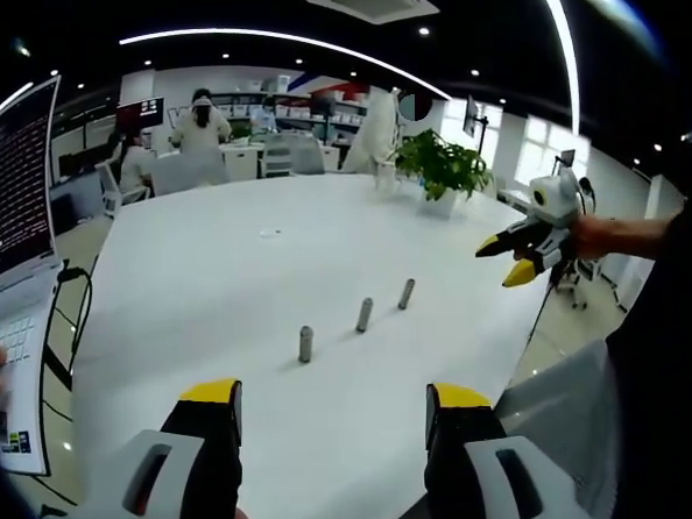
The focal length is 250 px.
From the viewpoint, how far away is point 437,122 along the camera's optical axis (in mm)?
5288

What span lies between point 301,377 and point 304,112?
19.387ft

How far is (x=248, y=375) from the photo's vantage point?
0.259m

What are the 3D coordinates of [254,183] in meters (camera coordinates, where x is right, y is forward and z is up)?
(-0.415, 1.037, 0.354)

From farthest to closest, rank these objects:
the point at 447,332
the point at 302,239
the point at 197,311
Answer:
1. the point at 302,239
2. the point at 447,332
3. the point at 197,311

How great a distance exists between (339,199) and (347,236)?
34.3cm

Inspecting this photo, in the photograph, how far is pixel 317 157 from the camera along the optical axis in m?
2.584

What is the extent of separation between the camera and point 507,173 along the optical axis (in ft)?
14.194

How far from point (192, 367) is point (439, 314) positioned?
15.66 inches

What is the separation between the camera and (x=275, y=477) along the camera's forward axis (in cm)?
15.8

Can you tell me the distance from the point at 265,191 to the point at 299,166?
183.0cm

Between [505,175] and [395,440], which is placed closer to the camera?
[395,440]

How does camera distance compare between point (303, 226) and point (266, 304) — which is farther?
point (303, 226)

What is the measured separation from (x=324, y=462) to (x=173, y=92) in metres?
6.395

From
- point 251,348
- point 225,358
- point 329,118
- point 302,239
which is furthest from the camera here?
point 329,118

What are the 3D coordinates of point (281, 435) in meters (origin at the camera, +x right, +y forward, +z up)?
(-0.066, 0.200, -0.181)

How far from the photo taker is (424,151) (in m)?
0.829

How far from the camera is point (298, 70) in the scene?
457.6cm

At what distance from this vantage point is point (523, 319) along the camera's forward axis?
0.419 metres

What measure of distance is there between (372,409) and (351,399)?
0.027m

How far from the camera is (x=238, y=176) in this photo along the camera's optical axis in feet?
8.822

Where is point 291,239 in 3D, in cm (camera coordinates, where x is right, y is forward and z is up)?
(-13.0, 58.3, 5.0)

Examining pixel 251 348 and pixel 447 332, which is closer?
pixel 251 348
